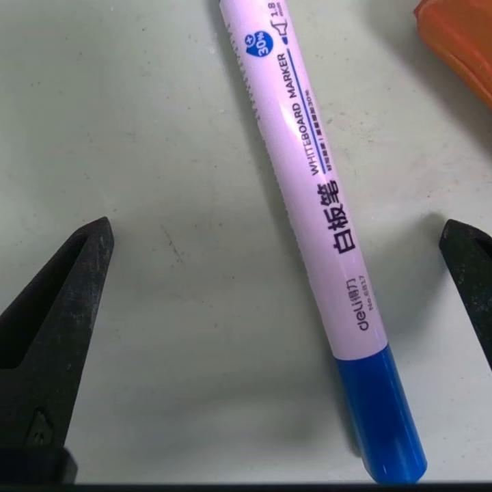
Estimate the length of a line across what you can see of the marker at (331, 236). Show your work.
True size ≈ 1.5 cm
Edges: (299, 247), (356, 229)
Apparent size = sqrt((356 - 299)^2 + (247 - 229)^2) = 60 px
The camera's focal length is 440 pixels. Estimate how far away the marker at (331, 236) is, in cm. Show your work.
Depth = focal length * true size / apparent size = 440 * 1.5 / 60 = 11.0 cm
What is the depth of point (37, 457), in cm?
6.2
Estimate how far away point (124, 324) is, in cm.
13.1
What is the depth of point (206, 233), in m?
0.13
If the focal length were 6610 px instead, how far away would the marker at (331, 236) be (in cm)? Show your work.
Depth = focal length * true size / apparent size = 6610 * 1.5 / 60 = 165.2 cm
